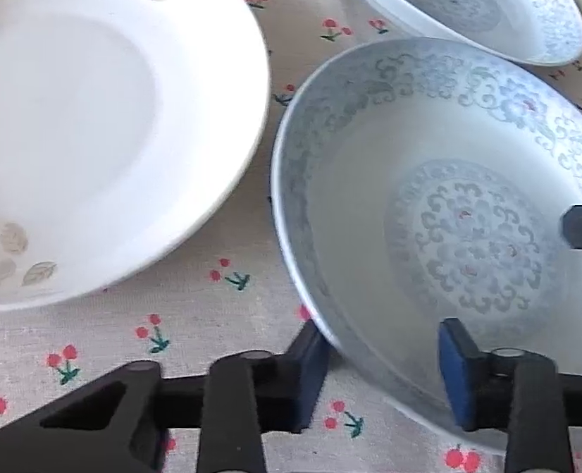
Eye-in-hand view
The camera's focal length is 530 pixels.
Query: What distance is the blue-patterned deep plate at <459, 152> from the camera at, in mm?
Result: Estimated at 213 millimeters.
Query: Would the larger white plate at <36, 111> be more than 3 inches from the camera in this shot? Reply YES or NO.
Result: YES
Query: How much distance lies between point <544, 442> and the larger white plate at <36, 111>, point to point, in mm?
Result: About 187 millimeters, straight-line.
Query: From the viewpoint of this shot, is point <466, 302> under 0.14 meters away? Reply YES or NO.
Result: NO
